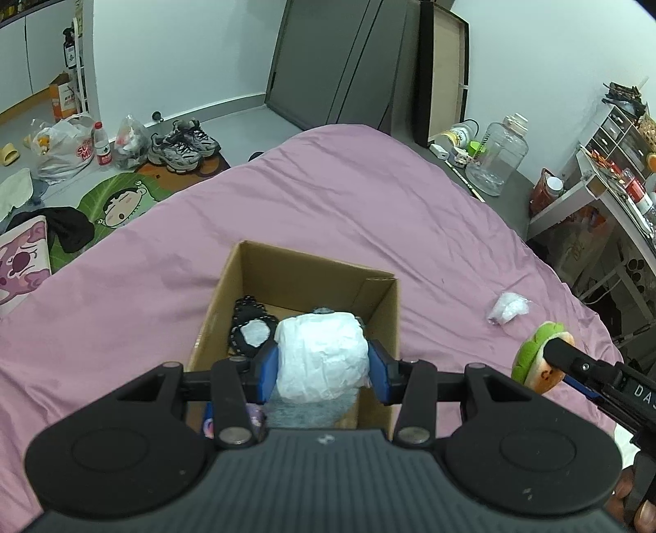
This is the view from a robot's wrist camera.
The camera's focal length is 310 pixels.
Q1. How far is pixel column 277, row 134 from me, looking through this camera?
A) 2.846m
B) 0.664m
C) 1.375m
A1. C)

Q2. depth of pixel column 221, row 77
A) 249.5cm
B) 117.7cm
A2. B)

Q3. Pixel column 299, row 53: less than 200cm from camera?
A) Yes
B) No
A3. A)

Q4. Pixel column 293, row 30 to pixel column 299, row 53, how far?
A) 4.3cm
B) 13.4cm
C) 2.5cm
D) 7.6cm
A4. B)

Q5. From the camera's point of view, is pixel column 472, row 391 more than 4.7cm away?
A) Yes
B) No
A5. A)

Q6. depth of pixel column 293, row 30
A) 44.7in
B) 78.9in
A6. A)

